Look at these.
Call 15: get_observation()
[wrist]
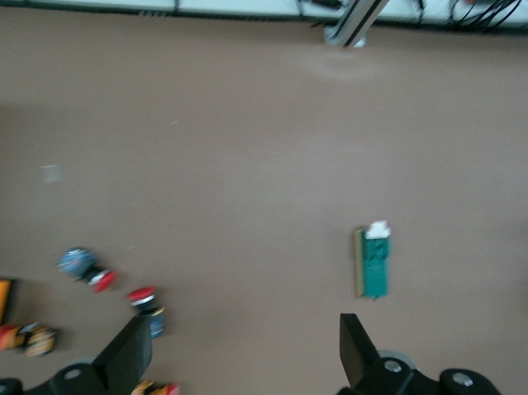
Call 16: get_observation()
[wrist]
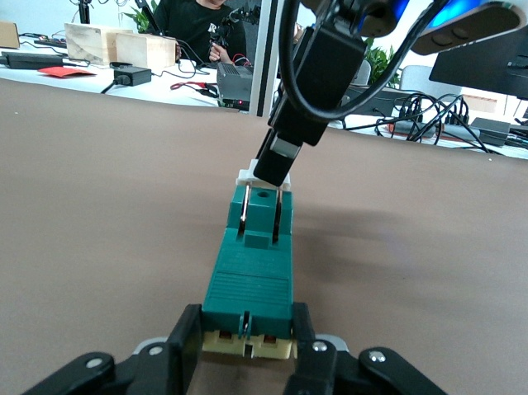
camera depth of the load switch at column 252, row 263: 172 millimetres
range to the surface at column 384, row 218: 308 millimetres
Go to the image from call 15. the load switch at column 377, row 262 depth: 560 millimetres
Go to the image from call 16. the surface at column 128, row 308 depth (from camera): 172 millimetres
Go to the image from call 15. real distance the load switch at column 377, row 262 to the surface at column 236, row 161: 306 millimetres
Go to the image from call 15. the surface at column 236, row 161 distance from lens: 572 millimetres
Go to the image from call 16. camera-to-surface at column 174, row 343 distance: 122 millimetres
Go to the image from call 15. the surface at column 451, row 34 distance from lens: 656 millimetres
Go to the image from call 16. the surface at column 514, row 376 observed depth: 166 millimetres
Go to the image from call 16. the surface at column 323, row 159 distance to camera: 436 millimetres
